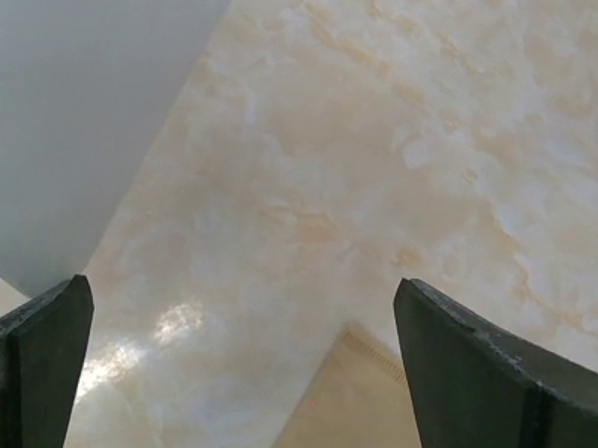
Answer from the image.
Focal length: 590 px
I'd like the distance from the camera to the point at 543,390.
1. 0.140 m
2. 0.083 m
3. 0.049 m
2.
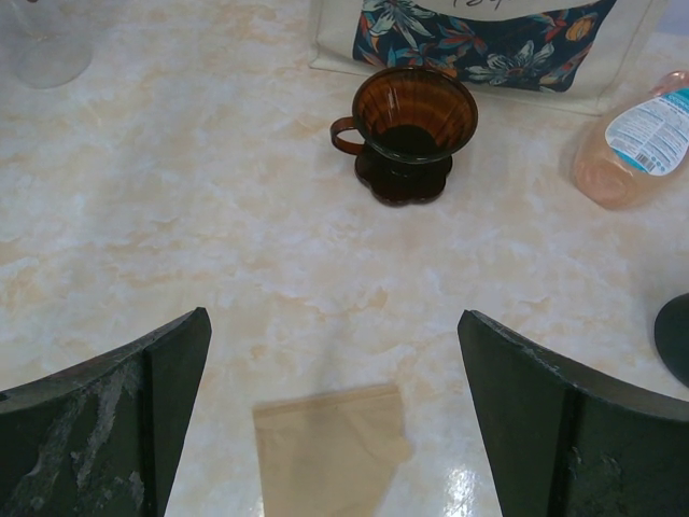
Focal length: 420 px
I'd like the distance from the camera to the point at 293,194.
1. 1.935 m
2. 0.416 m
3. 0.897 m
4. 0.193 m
2.
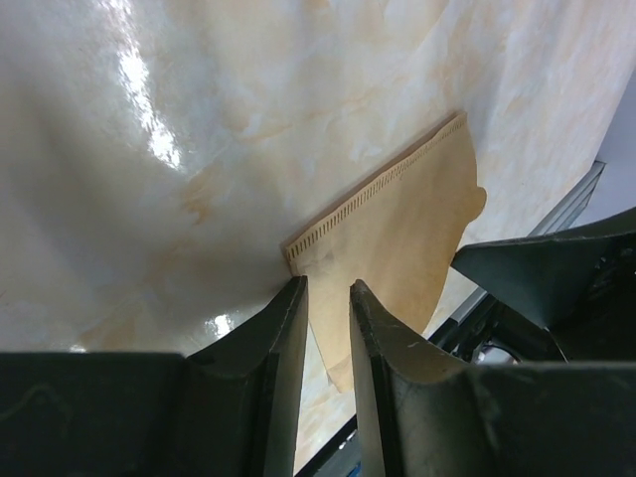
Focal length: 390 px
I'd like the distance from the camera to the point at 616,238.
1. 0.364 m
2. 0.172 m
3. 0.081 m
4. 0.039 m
2.
